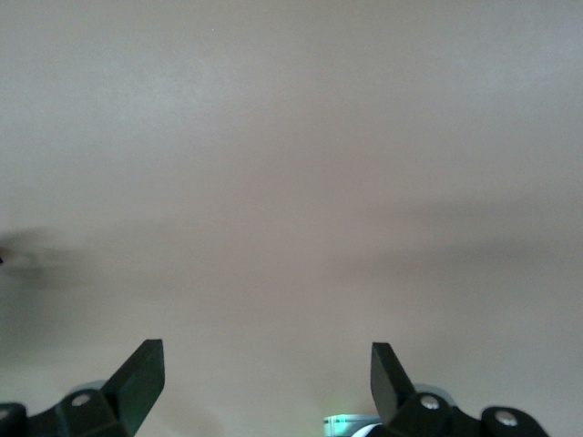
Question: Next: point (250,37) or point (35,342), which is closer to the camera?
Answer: point (250,37)

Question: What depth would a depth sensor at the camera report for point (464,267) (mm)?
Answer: 577

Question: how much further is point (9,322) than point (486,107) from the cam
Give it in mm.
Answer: 132

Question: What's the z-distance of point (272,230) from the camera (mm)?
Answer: 577

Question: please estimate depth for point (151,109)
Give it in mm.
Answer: 535

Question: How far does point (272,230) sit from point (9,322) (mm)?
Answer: 524

